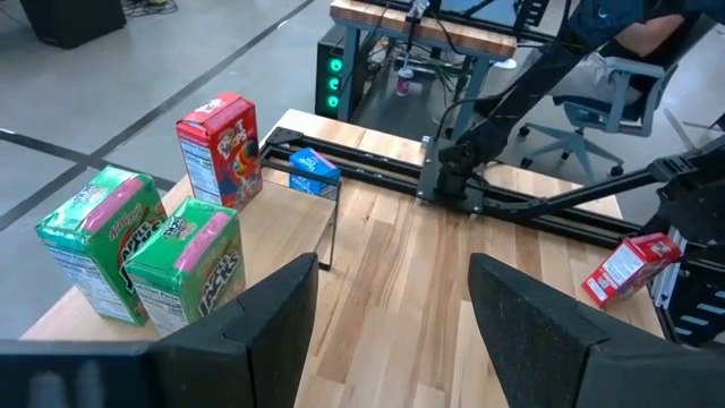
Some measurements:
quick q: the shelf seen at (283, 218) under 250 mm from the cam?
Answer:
nope
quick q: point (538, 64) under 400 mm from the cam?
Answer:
nope
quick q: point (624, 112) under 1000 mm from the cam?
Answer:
nope
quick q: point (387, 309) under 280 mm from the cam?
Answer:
nope
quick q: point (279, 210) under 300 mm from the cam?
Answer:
nope
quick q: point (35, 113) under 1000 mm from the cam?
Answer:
nope
